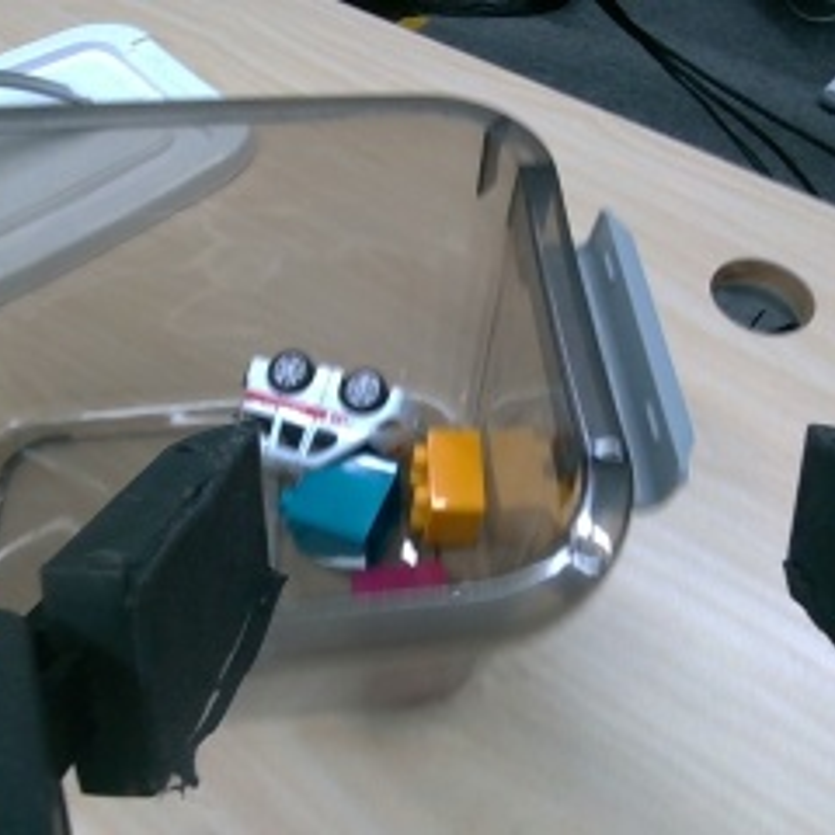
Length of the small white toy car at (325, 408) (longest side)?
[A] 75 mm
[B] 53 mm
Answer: [B] 53 mm
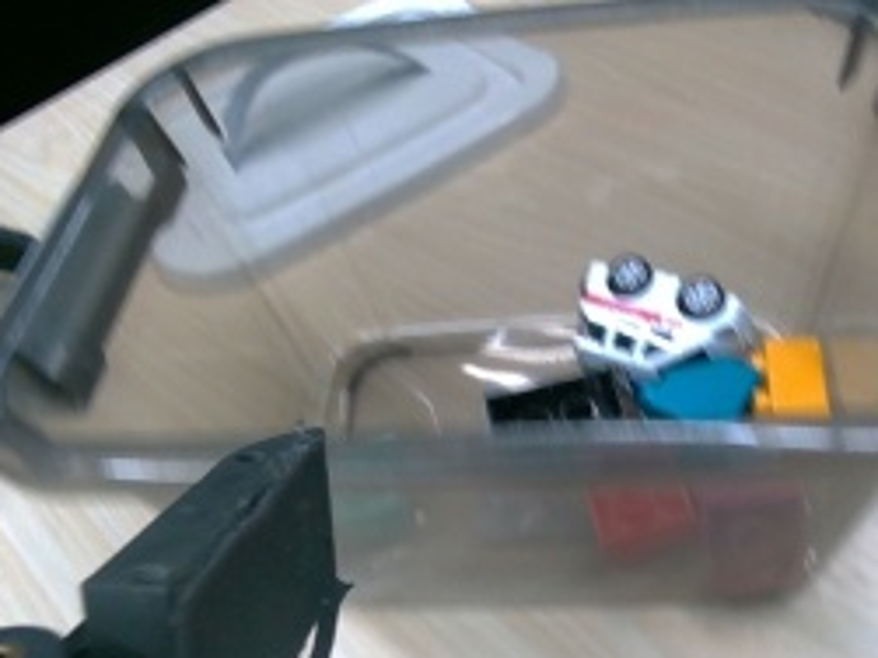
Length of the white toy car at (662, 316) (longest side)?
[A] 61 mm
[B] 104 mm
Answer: [A] 61 mm
